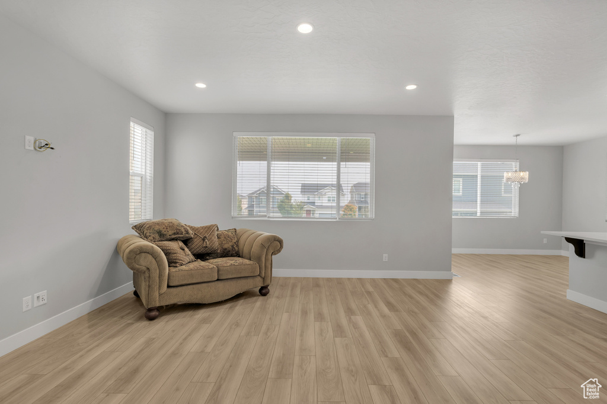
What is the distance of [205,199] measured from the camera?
4977mm

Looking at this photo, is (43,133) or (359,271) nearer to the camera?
(43,133)

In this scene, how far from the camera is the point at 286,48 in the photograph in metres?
2.80

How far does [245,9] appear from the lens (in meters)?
2.22

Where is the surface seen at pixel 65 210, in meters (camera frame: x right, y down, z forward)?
(-2.27, 0.08, 2.96)

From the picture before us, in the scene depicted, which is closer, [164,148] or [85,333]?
[85,333]

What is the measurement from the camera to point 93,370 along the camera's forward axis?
84.5 inches

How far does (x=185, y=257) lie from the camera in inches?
141

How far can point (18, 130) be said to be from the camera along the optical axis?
2492 mm

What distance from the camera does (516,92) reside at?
12.5 ft

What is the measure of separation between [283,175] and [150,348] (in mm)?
3161

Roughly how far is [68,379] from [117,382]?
0.34 meters

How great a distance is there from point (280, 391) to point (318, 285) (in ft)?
8.39

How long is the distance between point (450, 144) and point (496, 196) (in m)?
3.47

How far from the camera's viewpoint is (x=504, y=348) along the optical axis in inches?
100

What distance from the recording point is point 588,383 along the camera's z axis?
80.9 inches

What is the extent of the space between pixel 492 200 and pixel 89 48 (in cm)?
812

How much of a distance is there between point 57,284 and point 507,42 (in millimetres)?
4537

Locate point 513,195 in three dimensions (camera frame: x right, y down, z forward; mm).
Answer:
(5046, -150, 7465)

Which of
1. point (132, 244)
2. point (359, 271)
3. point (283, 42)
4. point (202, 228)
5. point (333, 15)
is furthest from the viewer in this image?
point (359, 271)

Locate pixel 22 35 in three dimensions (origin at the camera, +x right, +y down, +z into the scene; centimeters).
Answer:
(-227, -134, 250)

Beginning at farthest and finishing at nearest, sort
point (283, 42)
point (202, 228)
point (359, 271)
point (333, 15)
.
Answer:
point (359, 271)
point (202, 228)
point (283, 42)
point (333, 15)

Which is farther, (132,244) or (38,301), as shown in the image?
(132,244)
